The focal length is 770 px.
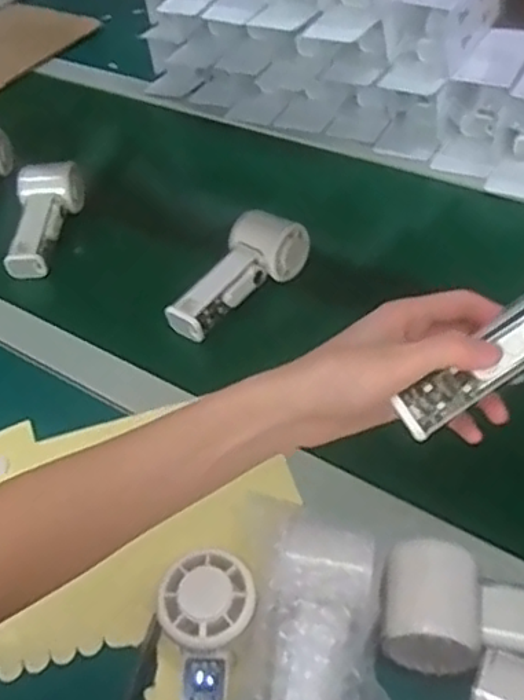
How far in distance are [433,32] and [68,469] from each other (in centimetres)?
68.3

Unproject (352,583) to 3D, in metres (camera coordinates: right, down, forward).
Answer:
(0.051, 0.131, 0.457)

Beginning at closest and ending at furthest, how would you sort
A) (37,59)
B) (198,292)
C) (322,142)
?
(198,292) → (322,142) → (37,59)

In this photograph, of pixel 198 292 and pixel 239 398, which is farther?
pixel 198 292

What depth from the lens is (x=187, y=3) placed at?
0.99 metres

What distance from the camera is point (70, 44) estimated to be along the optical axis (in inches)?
46.99

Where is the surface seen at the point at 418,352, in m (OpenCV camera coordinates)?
(0.079, 0.000, 0.395)

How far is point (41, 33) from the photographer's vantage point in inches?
46.67

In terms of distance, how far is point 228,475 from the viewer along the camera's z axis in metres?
0.42

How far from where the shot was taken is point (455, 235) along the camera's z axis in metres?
1.02

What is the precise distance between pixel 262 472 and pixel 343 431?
123mm

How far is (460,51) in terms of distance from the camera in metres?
0.89

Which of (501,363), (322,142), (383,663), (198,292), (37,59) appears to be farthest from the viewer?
(37,59)

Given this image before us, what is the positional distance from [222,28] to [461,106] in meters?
0.33

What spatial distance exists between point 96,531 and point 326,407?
0.14 meters

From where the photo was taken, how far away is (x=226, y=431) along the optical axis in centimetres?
41.1

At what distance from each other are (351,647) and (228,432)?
13.8cm

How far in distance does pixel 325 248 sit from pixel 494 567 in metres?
0.60

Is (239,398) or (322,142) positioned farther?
(322,142)

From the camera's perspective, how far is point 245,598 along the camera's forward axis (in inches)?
18.00

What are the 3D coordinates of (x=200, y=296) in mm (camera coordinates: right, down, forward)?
(-57, -50, 703)

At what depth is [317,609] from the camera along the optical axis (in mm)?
444

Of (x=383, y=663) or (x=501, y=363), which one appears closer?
(x=501, y=363)
